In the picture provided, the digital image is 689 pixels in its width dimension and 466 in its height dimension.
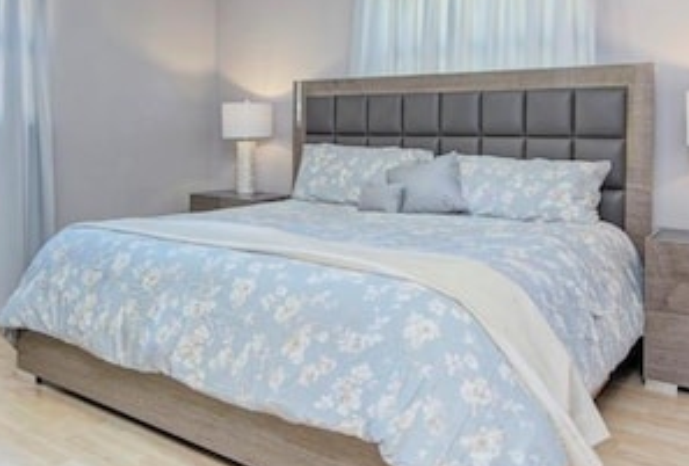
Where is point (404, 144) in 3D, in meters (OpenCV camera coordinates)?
(0.35, -0.56, 4.28)

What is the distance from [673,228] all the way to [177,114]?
10.8 feet

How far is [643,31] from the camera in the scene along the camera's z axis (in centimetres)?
371

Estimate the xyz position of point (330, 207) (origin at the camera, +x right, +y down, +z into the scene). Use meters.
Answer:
(-0.10, -0.16, 3.89)

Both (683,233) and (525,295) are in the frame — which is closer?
(525,295)

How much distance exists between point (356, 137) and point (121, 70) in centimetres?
170

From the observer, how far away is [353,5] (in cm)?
452

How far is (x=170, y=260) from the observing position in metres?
2.39

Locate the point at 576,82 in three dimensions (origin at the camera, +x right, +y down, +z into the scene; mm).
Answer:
(1206, -823, 3783)

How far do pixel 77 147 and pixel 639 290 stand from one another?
3299mm

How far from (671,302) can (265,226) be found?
1780 millimetres

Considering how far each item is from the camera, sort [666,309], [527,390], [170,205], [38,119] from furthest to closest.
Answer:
[170,205], [38,119], [666,309], [527,390]

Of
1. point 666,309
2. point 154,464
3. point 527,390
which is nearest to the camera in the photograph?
point 527,390

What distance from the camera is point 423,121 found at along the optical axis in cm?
419

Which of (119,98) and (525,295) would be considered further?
(119,98)

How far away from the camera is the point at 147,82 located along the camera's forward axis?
15.4ft

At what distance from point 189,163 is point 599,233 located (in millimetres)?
3046

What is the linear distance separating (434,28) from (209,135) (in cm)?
206

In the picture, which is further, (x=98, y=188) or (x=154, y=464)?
(x=98, y=188)

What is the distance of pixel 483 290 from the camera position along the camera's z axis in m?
2.08

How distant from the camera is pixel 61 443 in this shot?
7.90ft

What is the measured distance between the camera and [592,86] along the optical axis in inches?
147

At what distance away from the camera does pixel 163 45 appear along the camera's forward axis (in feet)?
15.7
